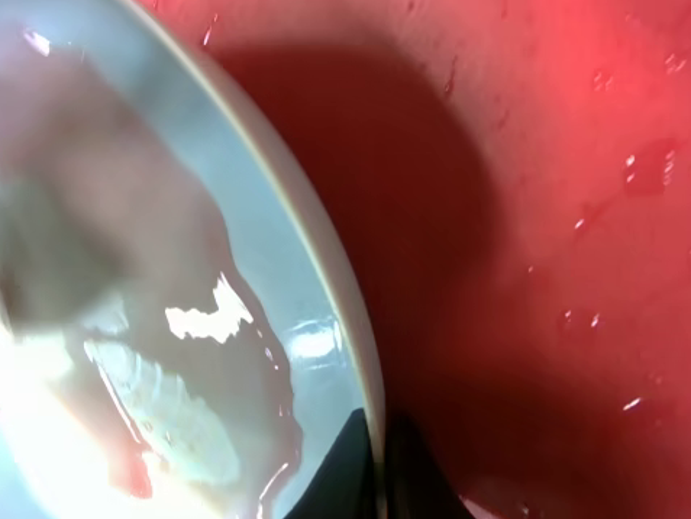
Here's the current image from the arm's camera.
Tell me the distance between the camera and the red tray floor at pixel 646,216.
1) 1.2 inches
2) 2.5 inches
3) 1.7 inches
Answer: 2
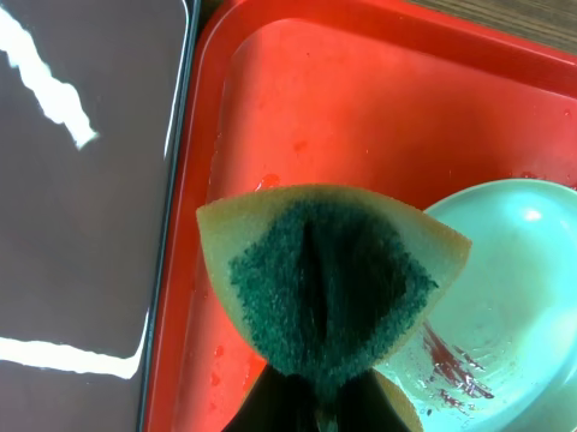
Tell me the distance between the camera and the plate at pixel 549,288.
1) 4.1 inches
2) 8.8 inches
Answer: 2
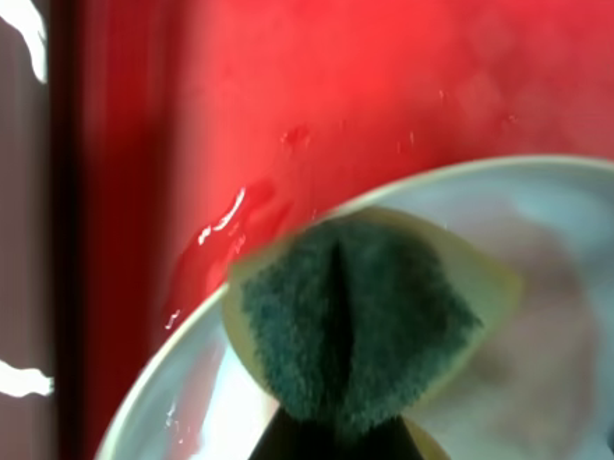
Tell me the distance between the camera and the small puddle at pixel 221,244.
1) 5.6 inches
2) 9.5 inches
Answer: 1
